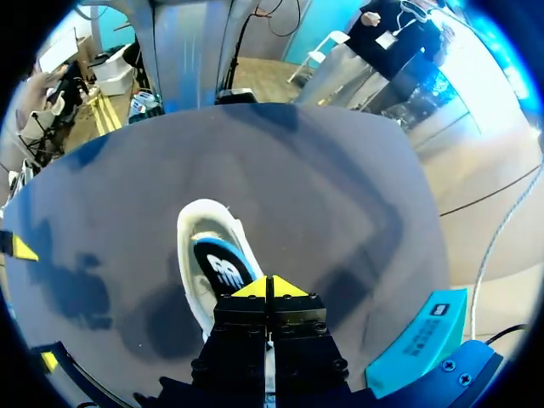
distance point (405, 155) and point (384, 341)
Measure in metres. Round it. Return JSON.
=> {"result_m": 0.59}
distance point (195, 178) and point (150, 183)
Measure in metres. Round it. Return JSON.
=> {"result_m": 0.08}
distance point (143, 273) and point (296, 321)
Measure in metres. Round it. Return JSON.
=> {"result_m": 0.24}
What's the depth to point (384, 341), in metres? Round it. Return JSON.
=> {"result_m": 0.26}
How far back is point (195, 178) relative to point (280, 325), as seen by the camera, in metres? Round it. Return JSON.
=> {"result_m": 0.20}
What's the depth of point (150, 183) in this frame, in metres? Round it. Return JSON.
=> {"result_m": 0.24}
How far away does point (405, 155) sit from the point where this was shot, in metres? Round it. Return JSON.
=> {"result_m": 0.49}
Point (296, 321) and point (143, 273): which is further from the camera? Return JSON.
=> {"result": "point (143, 273)"}
